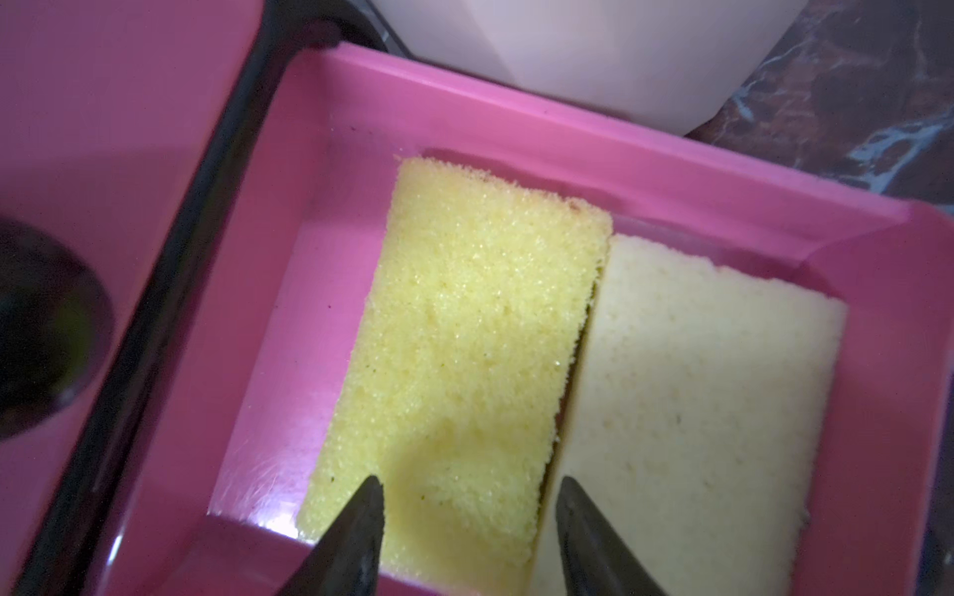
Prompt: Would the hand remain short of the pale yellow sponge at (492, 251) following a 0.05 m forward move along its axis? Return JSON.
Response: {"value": false}

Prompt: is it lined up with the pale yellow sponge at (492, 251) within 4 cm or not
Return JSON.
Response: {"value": false}

